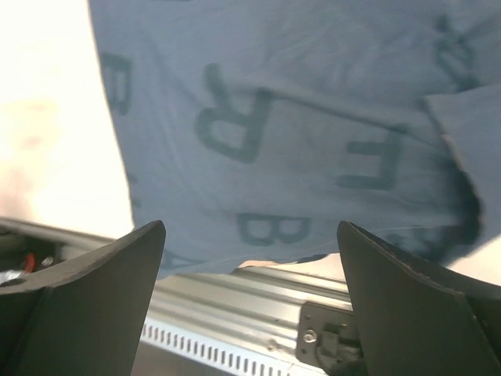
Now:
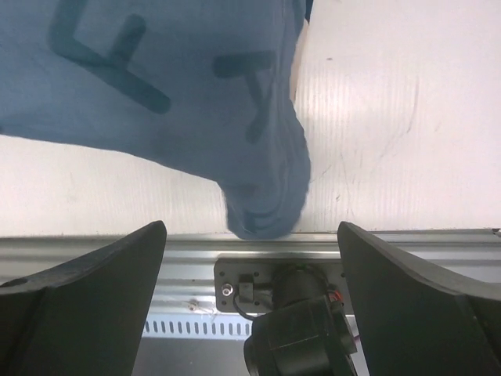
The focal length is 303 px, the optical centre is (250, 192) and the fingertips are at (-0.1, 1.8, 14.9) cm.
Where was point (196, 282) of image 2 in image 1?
[279, 322]
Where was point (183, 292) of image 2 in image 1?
[264, 329]
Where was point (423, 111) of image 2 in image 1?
out of view
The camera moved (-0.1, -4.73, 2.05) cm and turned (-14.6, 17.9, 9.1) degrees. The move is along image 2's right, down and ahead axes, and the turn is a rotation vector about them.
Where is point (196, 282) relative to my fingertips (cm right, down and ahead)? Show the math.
Same point in image 1: (279, 322)
Lens distortion: small
With the camera's turn undone = (279, 322) rotated by (14.6, -17.9, -9.1) degrees = (198, 240)
Disparity in y = 240 − 282 = -42 px
Pixels from centre = 240 − 192 = 48 px
Depth = (focal length × move down − pixels from centre × move ahead) ÷ disparity = (303 × (-4.73) − 48 × 2.05) ÷ (-42) = (-1433.19 − 98.4) ÷ (-42) = -1531.59 ÷ (-42) = 36.5 cm
Right of the camera = (x − centre x) × depth ÷ focal length = (196 − 250) × 36.5 ÷ 303 = -6.5 cm
Down from the camera = (y − centre y) × depth ÷ focal length = (282 − 192) × 36.5 ÷ 303 = 10.8 cm
From the fingertips = (right, down, depth) − fingertips = (-6.5, 10.8, 36.5) − (-0.1, 1.8, 14.9) = (-6.4, 9.0, 21.6) cm
If I closed now, would that point be between the fingertips? no
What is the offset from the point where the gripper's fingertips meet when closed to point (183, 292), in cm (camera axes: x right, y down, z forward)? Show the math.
Same point in image 1: (264, 329)
Lens distortion: small
With the camera's turn undone = (264, 329) rotated by (14.6, -17.9, -9.1) degrees = (185, 250)
Disparity in y = 250 − 292 = -42 px
Pixels from centre = 250 − 192 = 58 px
Depth = (focal length × move down − pixels from centre × move ahead) ÷ disparity = (303 × (-4.73) − 58 × 2.05) ÷ (-42) = (-1433.19 − 118.9) ÷ (-42) = -1552.09 ÷ (-42) = 37.0 cm
Right of the camera ≈ -8.3 cm
Down from the camera ≈ 12.3 cm
From the fingertips = (right, down, depth) − fingertips = (-8.3, 12.3, 37.0) − (-0.1, 1.8, 14.9) = (-8.2, 10.5, 22.1) cm
If I closed now, would that point be between the fingertips? no
